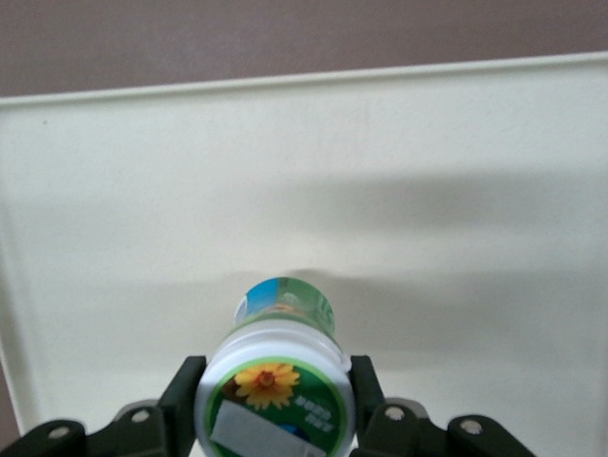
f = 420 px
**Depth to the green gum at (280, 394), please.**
5.2 inches

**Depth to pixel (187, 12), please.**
8.4 inches

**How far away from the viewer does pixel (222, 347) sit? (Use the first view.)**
5.4 inches

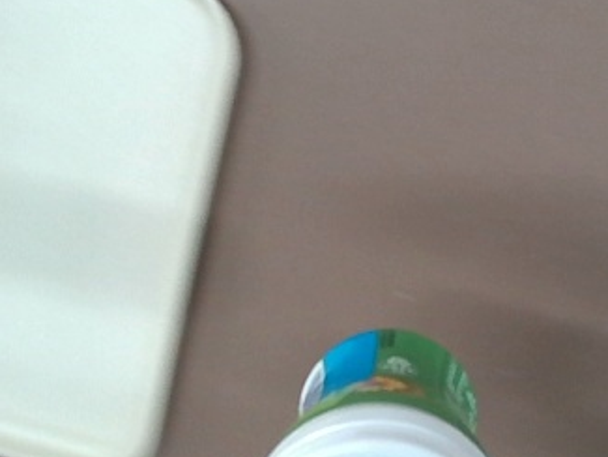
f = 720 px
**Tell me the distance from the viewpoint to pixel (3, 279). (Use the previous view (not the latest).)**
10.1 inches

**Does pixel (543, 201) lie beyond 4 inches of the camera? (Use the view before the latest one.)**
Yes

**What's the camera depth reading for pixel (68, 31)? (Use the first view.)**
8.7 inches

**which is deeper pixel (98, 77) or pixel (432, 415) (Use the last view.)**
Pixel (98, 77)

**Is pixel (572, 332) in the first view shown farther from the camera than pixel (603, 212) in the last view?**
No

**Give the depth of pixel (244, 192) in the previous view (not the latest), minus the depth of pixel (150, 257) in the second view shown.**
-5.9 inches

